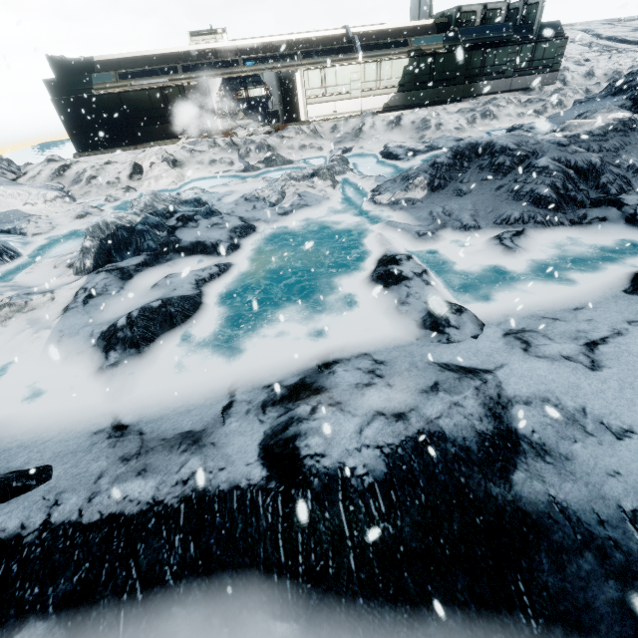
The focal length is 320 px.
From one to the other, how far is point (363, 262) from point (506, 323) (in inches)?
138

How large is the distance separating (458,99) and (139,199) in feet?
74.3

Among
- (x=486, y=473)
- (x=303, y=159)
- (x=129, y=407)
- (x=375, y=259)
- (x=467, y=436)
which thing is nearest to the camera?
(x=486, y=473)

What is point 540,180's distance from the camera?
26.8ft

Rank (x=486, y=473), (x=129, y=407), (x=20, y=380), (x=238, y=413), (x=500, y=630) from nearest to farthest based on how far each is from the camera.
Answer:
(x=500, y=630)
(x=486, y=473)
(x=238, y=413)
(x=129, y=407)
(x=20, y=380)

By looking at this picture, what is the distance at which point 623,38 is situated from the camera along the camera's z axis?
1356 inches

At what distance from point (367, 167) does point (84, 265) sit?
40.5 feet

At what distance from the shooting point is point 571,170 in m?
8.11

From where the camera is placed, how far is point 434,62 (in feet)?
67.2

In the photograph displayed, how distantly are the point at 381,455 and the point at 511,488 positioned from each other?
1.21m

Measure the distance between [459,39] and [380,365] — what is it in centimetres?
2614

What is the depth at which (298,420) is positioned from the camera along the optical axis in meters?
3.71

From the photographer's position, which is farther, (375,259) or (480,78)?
(480,78)

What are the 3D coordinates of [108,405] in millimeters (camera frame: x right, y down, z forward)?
(-3127, 1279, 4730)

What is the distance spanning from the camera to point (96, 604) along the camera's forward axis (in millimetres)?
2764

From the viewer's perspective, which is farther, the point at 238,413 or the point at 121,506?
the point at 238,413

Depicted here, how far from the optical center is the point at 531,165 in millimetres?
8445

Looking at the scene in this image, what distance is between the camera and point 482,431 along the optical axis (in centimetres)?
334

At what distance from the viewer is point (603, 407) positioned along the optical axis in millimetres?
3461

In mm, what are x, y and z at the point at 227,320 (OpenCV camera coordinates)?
(-1830, 30, 6398)

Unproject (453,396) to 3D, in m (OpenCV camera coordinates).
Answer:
(1.56, 0.90, 3.71)

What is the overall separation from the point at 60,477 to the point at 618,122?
15.4 metres

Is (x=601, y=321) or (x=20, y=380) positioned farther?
(x=20, y=380)
